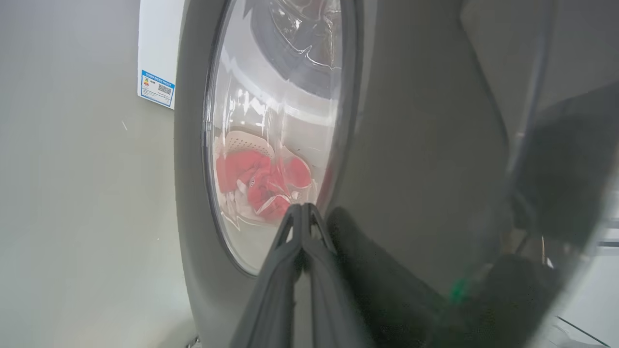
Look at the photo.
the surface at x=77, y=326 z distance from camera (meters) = 0.450
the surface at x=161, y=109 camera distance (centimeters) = 59.1
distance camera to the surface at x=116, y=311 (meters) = 0.498
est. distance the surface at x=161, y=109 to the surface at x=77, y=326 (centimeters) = 51.0
